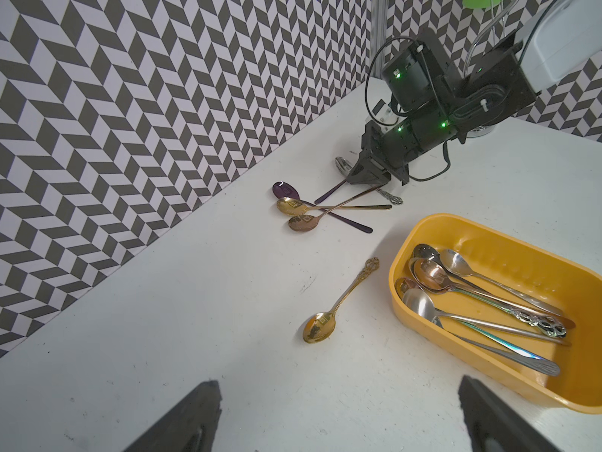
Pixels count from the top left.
Operator: Need the left-right offset of the dark purple spoon at (283, 190) wrt the fingertips. Measure in cm. No need to be exact.
Robot: Centering the tool tip on the dark purple spoon at (283, 190) calls for a sideways translation of 7 cm to the left.
Operator: How far to go forward till I'm level with the gold spoon at (320, 325) in cm? No need to be exact.
Robot: The axial distance from the jaws to the gold spoon at (320, 325) is 19 cm.
Operator: I'd like the distance from the camera to the dark purple spoon at (283, 190). Measure in cm. No need to be exact.
Robot: Seen from the camera, the dark purple spoon at (283, 190) lies at a depth of 49 cm.
